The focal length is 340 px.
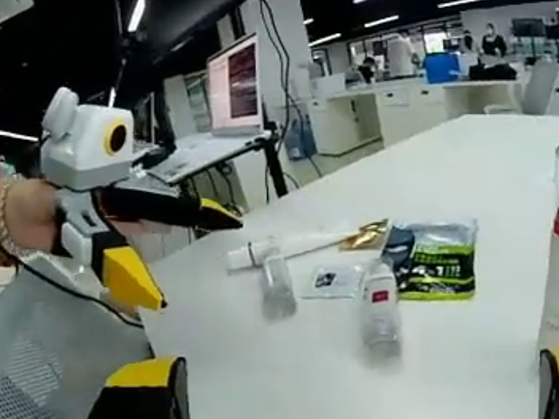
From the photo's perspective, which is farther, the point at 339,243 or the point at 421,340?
the point at 339,243

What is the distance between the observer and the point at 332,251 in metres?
0.453

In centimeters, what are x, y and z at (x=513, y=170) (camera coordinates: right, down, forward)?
(41.9, -7.4, 49.9)

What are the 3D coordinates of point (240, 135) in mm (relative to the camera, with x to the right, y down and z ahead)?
(-104, -186, 843)

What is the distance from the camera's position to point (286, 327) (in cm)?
33.6

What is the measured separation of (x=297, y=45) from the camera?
4.653 metres

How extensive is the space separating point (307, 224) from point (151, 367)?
470mm

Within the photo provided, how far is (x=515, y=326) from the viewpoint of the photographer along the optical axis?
0.724ft

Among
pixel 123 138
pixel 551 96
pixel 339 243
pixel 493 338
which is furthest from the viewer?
pixel 551 96

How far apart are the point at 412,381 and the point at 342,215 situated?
360mm

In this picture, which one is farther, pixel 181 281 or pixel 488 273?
pixel 181 281

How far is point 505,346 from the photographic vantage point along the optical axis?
208mm

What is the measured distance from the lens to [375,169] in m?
0.734

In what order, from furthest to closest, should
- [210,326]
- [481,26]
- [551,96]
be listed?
1. [481,26]
2. [551,96]
3. [210,326]

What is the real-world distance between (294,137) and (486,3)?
4362 millimetres

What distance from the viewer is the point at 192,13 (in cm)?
71.3

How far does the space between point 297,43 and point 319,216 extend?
15.704 feet

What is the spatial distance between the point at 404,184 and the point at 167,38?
78.3 cm

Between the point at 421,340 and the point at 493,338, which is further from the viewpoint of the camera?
the point at 421,340

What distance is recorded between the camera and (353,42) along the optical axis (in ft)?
17.721

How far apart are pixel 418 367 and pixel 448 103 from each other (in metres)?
2.694

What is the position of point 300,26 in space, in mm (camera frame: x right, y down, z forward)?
(195, -2835, 4673)

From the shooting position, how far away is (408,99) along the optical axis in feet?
8.758
